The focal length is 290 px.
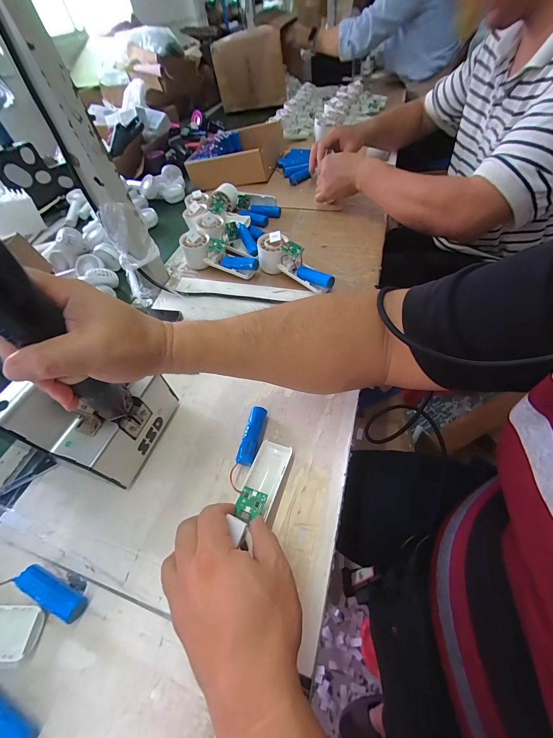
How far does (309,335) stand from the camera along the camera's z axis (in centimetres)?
27.8

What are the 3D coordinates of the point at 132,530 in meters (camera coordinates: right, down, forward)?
(-0.161, 0.180, 0.327)

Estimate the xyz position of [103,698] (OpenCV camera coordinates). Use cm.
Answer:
(-14.6, 27.9, 24.9)

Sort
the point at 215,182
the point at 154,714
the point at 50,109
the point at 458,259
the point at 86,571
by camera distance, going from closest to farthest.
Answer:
the point at 154,714, the point at 86,571, the point at 50,109, the point at 458,259, the point at 215,182

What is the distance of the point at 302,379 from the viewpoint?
30.6cm

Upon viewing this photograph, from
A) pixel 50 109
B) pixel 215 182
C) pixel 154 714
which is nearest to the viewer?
pixel 154 714

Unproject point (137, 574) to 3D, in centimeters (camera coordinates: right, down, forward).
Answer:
(-14.3, 21.0, 30.1)

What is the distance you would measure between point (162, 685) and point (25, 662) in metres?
0.133

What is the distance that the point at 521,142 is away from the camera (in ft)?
1.405

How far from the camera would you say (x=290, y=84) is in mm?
1342

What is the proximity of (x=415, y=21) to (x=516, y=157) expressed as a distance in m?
0.970

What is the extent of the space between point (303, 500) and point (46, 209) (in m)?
1.081

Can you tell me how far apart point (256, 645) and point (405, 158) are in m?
1.099

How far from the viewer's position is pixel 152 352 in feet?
0.804

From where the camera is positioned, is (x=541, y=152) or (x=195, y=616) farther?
(x=541, y=152)

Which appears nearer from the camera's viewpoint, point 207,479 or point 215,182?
point 207,479

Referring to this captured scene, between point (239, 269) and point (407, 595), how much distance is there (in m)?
0.532

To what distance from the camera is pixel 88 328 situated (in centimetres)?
20.9

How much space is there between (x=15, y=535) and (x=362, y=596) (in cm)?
44.8

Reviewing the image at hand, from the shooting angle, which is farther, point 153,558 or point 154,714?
point 153,558

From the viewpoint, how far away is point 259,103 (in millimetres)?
1279

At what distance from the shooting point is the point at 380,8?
930 mm

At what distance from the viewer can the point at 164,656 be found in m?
0.261
